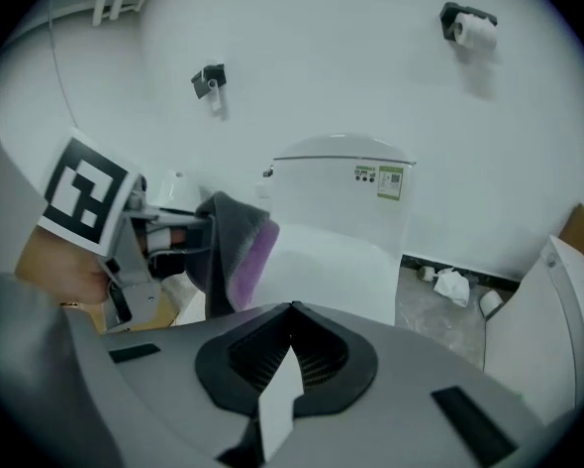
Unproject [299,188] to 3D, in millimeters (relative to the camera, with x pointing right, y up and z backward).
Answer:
(20, 123, -396)

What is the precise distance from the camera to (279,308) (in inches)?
3.83

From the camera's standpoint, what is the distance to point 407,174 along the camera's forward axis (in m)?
0.25

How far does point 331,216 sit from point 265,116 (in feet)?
1.93

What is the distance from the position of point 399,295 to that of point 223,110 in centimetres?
134.1

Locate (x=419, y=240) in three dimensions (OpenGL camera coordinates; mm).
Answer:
(608, -35, -589)

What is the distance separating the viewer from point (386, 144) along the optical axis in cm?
24.7

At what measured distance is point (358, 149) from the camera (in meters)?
0.28

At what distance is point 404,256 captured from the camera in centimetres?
67.0

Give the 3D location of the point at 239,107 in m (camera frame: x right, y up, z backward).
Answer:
(-0.274, 0.649, -0.604)

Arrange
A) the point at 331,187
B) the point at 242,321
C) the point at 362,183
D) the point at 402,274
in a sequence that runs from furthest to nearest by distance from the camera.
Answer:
the point at 402,274 > the point at 331,187 > the point at 362,183 > the point at 242,321

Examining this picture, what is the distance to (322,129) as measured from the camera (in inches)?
20.57

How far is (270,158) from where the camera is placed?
0.72 metres

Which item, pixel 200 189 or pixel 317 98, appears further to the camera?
pixel 200 189

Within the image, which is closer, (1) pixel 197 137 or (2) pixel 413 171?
(2) pixel 413 171

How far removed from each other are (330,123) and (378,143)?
1.127 ft

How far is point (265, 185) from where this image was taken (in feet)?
2.82

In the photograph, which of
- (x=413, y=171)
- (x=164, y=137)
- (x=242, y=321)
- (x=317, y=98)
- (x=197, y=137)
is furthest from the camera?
(x=164, y=137)

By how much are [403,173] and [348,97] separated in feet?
1.29

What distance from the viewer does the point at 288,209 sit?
17.18 inches

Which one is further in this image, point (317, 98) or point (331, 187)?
point (317, 98)

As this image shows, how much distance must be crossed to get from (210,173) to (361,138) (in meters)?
1.14
